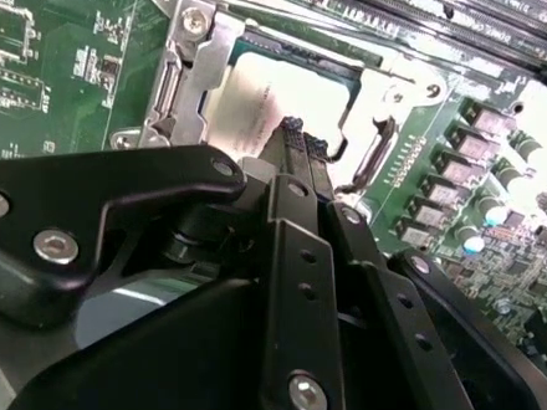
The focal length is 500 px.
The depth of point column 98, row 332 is 0.18 meters.
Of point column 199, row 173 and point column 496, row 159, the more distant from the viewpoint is point column 496, row 159.
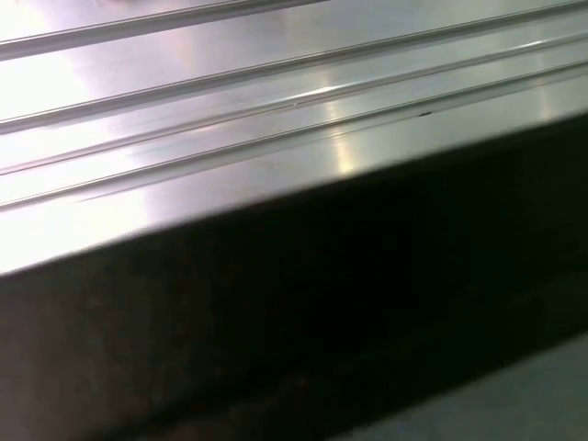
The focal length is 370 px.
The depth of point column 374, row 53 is 0.21 meters.
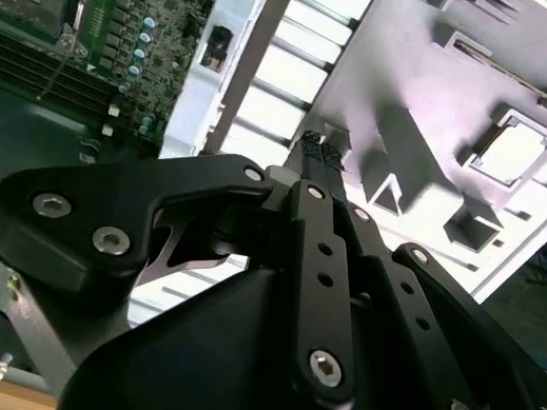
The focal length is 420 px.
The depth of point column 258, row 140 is 0.39 meters.
